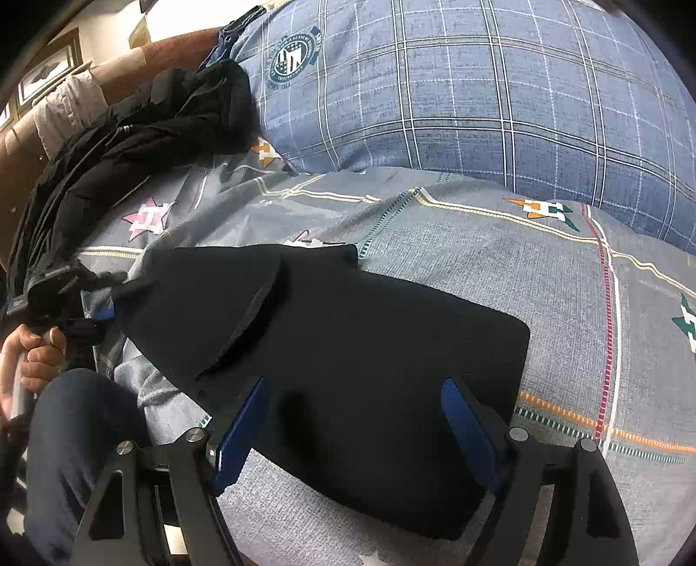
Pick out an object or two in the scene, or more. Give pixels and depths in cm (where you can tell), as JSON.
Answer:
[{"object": "plaid pillow", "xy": [479, 86]}, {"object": "folded pants", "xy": [348, 370], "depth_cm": 13.6}, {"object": "black jacket", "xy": [131, 143]}]

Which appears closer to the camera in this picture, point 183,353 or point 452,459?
point 452,459

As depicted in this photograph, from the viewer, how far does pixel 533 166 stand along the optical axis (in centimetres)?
29.0

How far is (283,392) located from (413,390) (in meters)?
0.07

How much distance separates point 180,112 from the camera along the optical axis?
0.34 meters

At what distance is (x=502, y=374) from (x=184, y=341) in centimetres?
20.4

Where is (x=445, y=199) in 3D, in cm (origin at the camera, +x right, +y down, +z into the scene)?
(10.5, -11.4, 26.3)

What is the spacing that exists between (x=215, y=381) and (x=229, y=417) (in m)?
0.08

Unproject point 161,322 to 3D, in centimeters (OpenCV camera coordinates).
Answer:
(-15.2, 1.4, 17.9)

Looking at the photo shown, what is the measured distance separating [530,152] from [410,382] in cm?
38.6

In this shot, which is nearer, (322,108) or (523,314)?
(523,314)

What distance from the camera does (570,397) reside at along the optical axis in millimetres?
110

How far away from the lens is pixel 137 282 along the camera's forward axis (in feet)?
0.68

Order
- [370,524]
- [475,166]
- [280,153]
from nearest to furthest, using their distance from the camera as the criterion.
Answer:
[370,524] → [475,166] → [280,153]

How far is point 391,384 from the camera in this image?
128 mm

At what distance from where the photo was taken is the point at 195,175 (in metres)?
0.41

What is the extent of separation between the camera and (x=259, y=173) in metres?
0.46

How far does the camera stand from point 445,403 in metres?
0.10
